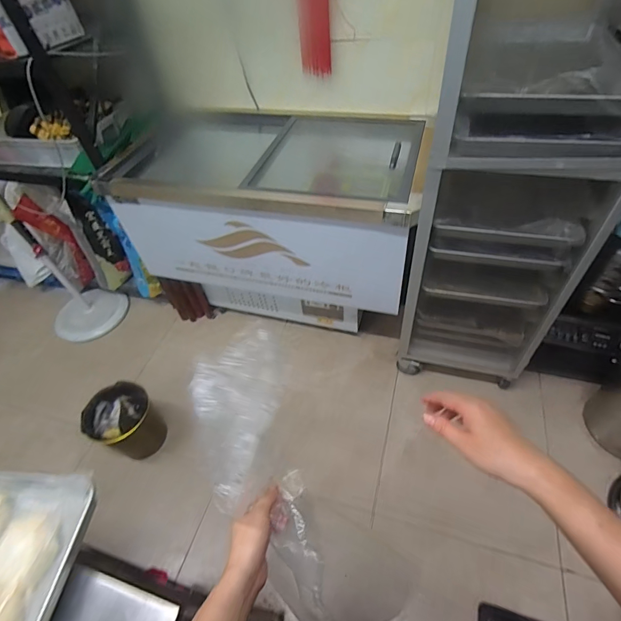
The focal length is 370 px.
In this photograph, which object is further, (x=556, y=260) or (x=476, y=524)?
(x=476, y=524)

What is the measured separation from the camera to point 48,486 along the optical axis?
23.98 inches

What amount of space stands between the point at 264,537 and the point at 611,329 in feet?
5.071

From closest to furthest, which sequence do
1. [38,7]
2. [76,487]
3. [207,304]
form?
1. [76,487]
2. [38,7]
3. [207,304]

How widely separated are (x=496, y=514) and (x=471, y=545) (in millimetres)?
129

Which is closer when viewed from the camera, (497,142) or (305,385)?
(497,142)

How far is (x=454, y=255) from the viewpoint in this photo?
1.138m

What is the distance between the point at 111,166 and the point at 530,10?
148.7 cm

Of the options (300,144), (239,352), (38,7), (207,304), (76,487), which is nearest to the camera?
(239,352)

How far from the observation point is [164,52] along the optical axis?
4.805 feet

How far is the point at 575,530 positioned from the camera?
1.045 feet

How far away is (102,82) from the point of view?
1.506 m

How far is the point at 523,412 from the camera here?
4.862 ft

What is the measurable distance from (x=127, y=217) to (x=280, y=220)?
682mm

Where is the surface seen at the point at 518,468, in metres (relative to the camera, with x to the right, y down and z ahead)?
(0.202, 0.154, 0.356)

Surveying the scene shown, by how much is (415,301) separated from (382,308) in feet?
0.571

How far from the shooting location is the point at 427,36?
1.259 meters

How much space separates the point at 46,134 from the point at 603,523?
1936 mm

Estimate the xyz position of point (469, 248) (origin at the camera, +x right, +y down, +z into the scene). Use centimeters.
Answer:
(48.8, -19.1, 111.3)

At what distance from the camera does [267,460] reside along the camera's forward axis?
53.32 inches

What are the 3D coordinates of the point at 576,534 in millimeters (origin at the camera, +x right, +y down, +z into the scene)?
(231, 194, 317)

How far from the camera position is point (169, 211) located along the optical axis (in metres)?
1.427
